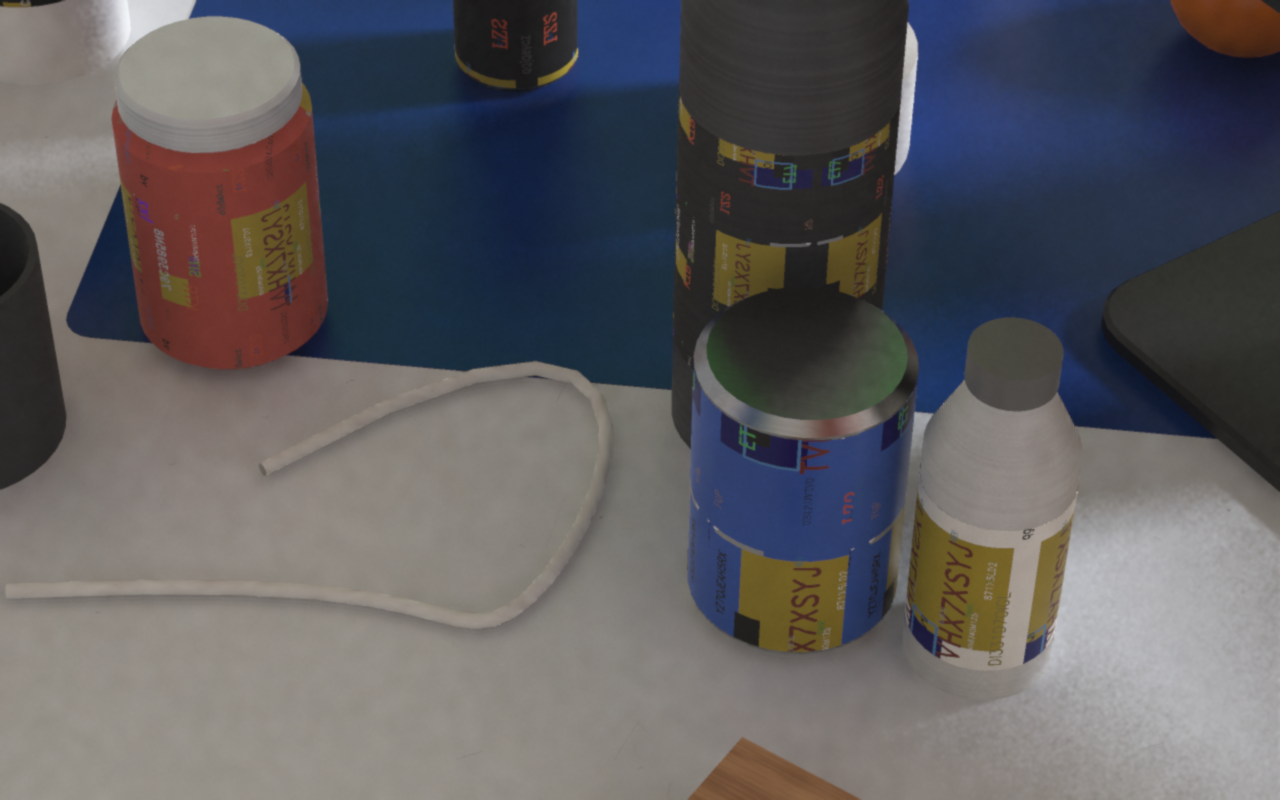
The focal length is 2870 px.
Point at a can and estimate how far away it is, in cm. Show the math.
Location: (799, 468)
Edges: (797, 653), (808, 287)
Apparent size = √((808 - 797)² + (653 - 287)²) = 366 px
Real size ≈ 12.7 cm
Distance = focal length · real size / apparent size = 2870 · 12.7 / 366 = 99.6 cm
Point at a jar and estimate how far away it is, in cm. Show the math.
Location: (220, 192)
Edges: (198, 18), (247, 367)
Apparent size = √((247 - 198)² + (367 - 18)²) = 352 px
Real size ≈ 13.2 cm
Distance = focal length · real size / apparent size = 2870 · 13.2 / 352 = 107.6 cm
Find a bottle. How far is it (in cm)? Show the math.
Location: (993, 518)
Edges: (916, 499), (1073, 517)
Apparent size = √((1073 - 916)² + (517 - 499)²) = 158 px
Real size ≈ 5.1 cm
Distance = focal length · real size / apparent size = 2870 · 5.1 / 158 = 92.6 cm
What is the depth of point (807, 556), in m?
0.952
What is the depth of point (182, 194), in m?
1.030
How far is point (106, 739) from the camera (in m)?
0.958
